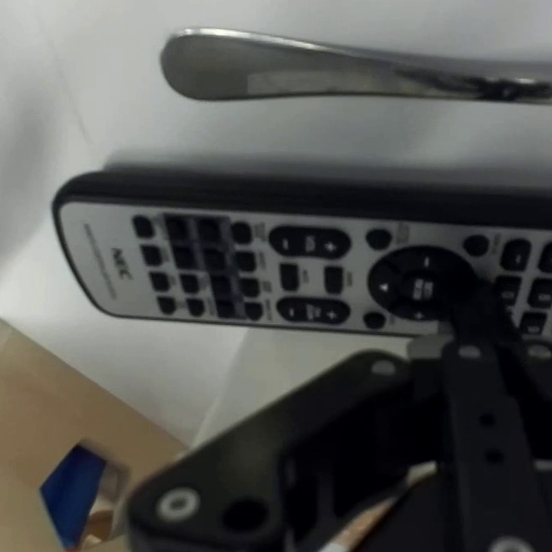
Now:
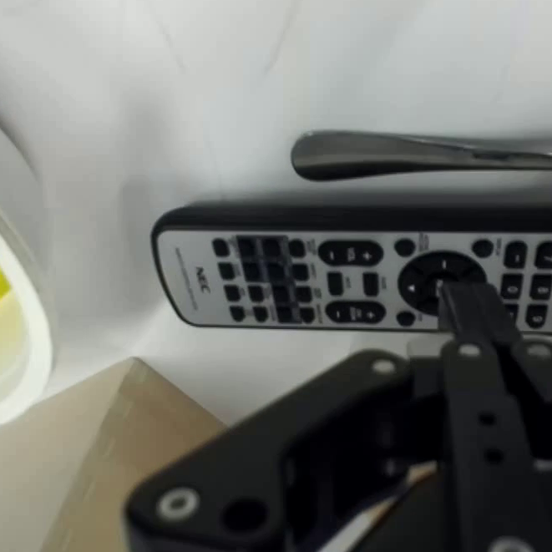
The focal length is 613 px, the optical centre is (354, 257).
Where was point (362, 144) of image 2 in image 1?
[256, 52]
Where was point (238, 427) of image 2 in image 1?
on the gripper
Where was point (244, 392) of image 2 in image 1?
[133, 362]
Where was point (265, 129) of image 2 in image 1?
[124, 25]
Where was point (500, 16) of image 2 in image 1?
out of view
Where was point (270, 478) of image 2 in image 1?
on the gripper
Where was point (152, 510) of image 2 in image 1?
on the gripper
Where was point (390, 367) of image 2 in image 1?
on the gripper
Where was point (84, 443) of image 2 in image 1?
out of view
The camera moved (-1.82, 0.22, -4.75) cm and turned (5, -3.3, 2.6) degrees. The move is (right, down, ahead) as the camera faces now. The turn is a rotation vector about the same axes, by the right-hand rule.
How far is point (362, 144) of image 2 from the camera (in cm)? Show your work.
In image 1: (256, 52)
Lens distortion: small
Corrected for the turn = (256, 52) rotated by (-5, 3.3, -2.6) degrees = (286, 115)
Parallax in x = 286 - 362 = -76 px
Pixels from centre = 286 - 354 = -68 px
Depth = (focal length * move right - pixels from centre * move ahead) / parallax = (613 * (-1.82) - (-68) * (-4.75)) / (-76) = (-1115.66 - 323) / (-76) = -1438.66 / (-76) = 18.9 cm
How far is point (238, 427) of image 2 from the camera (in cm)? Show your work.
In image 1: it moves with the camera, so can't triangulate
Estimated depth ≈ 10.2 cm
